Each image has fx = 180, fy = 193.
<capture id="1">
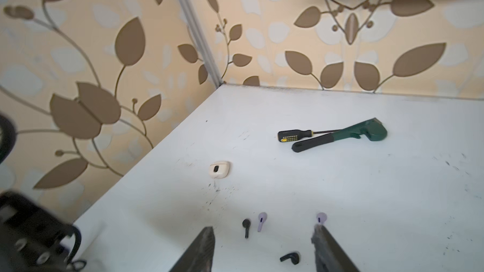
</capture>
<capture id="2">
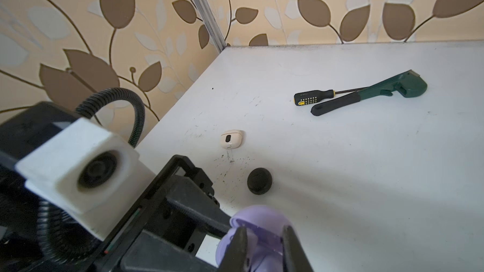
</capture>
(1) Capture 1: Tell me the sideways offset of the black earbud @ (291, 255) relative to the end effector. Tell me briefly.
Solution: Should be 4.9 cm right.
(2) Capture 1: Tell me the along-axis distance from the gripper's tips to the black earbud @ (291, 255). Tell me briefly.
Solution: 12.2 cm forward.
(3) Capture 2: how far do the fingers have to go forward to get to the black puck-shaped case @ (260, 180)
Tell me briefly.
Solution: Approx. 20.7 cm.
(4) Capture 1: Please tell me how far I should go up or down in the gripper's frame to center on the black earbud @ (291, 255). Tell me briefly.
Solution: Roughly 22.1 cm down.
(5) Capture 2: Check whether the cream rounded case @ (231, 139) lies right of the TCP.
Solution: No.
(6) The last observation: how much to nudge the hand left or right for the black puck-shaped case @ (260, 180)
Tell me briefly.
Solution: 0.4 cm left or so.
